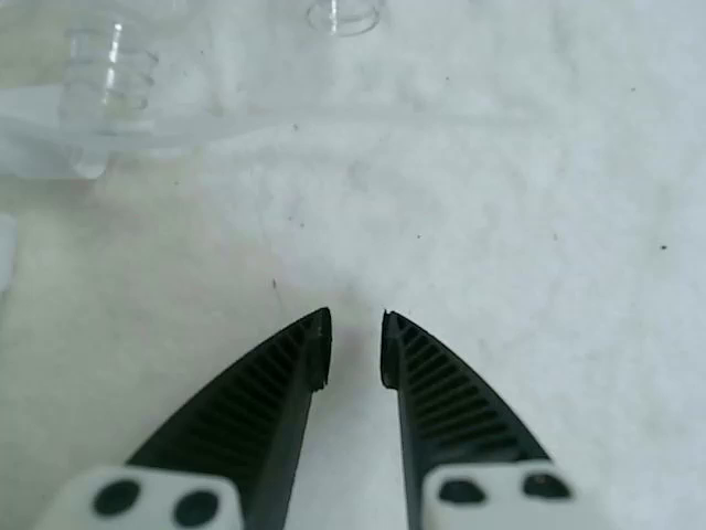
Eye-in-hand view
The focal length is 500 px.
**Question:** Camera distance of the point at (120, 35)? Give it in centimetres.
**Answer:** 15.5 centimetres.

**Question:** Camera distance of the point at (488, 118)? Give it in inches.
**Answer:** 6.8 inches.

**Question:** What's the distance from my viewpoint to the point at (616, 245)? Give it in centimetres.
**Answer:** 17.5 centimetres.

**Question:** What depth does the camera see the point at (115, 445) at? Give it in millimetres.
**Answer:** 153 millimetres.

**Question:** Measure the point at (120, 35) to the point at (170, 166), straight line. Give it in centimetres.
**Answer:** 4.2 centimetres.

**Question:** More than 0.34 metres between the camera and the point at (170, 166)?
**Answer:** Nope.

